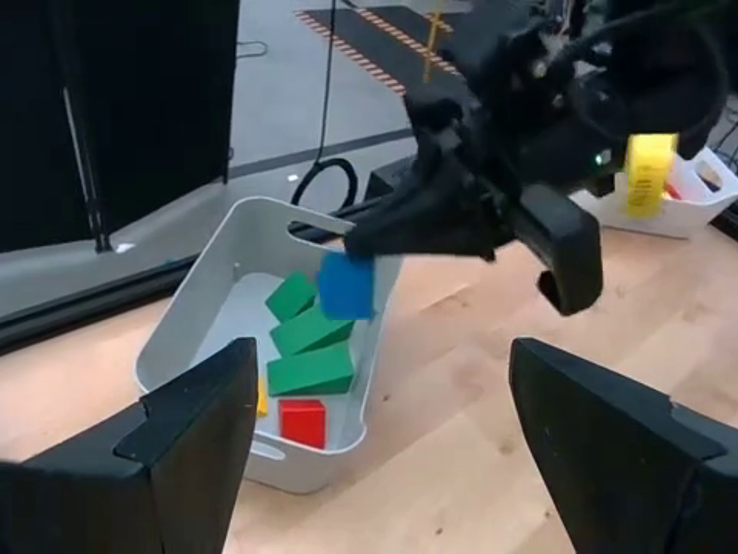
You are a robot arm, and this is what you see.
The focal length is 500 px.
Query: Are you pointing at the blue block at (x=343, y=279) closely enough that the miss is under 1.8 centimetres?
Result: no
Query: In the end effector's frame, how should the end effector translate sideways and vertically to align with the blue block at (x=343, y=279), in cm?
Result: In the gripper frame, pointing the fingers straight at the blue block at (x=343, y=279) calls for a shift of 0.6 centimetres left and 4.4 centimetres down.
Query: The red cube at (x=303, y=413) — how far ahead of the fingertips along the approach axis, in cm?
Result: The forward offset of the red cube at (x=303, y=413) from the gripper's fingertips along the tool axis is 20.4 centimetres.
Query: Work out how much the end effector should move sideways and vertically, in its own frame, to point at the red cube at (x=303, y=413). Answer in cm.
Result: To center the red cube at (x=303, y=413) on the tool axis, the gripper moves 3.4 centimetres left and 15.3 centimetres down.
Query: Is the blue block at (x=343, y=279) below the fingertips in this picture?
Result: No.
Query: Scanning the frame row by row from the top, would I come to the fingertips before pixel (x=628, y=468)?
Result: Yes.
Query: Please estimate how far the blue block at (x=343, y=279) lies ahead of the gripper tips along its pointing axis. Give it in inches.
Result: Counting only the direction the gripper points, the blue block at (x=343, y=279) is ahead of the jaw tips by 7.1 inches.
